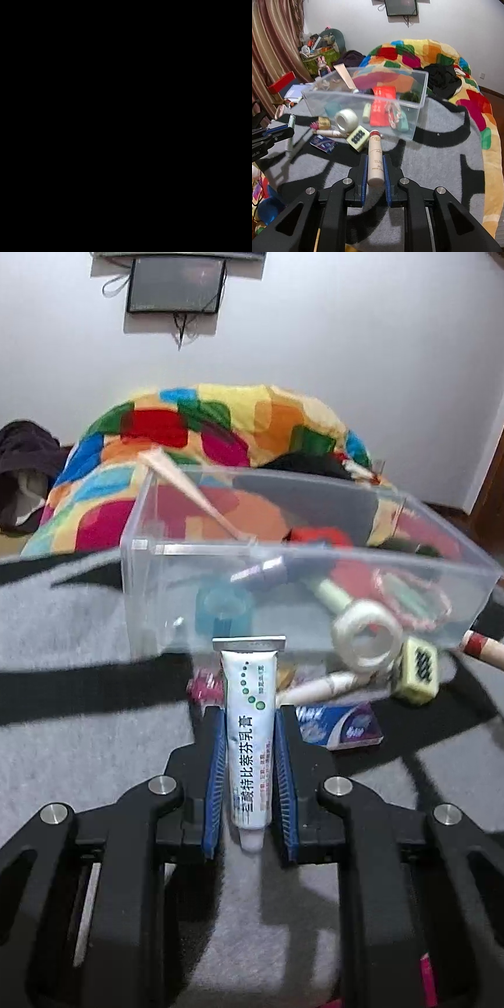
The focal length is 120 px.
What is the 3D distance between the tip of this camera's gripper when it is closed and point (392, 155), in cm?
5.8

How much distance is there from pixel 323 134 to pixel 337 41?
1.867 m

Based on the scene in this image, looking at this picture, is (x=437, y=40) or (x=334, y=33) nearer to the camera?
(x=437, y=40)

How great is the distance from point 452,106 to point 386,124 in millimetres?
175

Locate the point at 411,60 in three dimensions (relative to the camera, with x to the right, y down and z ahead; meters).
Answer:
(0.235, -0.450, 0.718)

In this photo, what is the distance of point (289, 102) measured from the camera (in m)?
0.767

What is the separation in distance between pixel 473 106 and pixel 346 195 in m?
0.581

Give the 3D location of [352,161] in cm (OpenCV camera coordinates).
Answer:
(-3.9, 5.4, 17.4)

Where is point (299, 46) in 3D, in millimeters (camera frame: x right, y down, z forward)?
(-1336, -1391, 1385)

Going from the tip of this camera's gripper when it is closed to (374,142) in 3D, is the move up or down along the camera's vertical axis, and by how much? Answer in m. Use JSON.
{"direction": "up", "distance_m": 0.020}

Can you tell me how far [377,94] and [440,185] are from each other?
231 millimetres

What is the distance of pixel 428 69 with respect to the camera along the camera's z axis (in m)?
0.613

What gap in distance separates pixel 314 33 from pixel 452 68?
216.3 cm

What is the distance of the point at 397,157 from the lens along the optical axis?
17.7cm

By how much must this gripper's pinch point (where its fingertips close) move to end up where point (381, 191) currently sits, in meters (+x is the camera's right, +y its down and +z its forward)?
(0.008, 0.044, 0.009)

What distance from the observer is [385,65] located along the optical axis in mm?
679

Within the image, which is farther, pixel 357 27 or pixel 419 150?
pixel 357 27

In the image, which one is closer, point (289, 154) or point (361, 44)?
point (289, 154)

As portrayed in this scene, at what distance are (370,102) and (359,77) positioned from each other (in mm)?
191

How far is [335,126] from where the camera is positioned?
0.790 feet

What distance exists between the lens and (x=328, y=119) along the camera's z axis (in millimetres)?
251

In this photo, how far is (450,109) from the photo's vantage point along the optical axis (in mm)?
239

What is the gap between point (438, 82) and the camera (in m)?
0.556

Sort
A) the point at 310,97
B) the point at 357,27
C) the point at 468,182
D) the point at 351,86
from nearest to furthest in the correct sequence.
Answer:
1. the point at 468,182
2. the point at 310,97
3. the point at 351,86
4. the point at 357,27

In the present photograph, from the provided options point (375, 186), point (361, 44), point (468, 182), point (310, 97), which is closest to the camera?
point (375, 186)

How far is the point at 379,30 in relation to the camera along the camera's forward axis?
1.296m

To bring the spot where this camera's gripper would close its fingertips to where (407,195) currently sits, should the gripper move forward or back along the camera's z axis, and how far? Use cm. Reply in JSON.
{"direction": "back", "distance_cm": 6.1}
